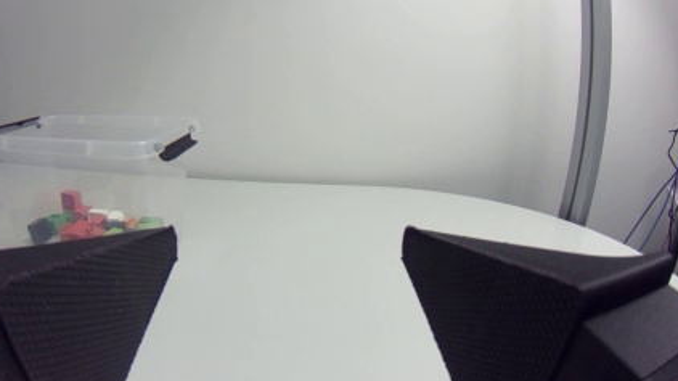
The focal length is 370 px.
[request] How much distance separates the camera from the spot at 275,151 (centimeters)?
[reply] approximately 79.6 centimeters
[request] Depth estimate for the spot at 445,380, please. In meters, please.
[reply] approximately 0.291 meters
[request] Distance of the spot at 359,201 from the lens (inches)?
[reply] approximately 28.3 inches
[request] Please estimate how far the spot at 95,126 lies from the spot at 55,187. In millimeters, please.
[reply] approximately 173 millimeters
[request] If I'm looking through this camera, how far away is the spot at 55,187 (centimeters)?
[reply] approximately 33.3 centimeters
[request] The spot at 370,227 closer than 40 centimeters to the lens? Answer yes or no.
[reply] no
